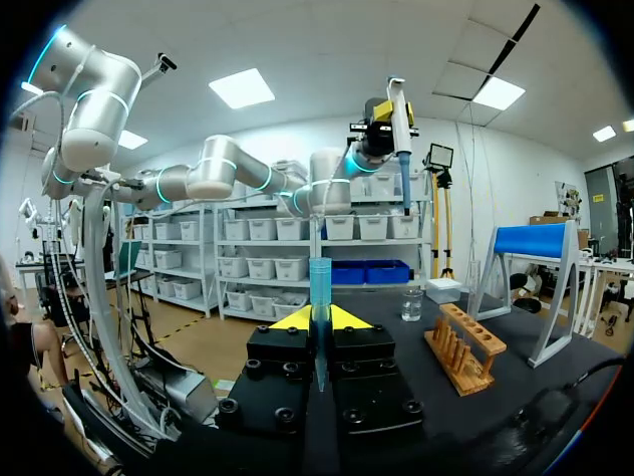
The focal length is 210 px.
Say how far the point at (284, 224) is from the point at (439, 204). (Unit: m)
Approximately 1.907 meters.
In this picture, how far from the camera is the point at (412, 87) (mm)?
About 1776 millimeters.
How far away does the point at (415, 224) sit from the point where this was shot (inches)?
Around 73.0 inches.
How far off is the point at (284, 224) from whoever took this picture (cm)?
Roughly 215.9 centimeters.
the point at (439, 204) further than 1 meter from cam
yes
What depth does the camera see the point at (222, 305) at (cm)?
Its depth is about 231.3 centimeters.
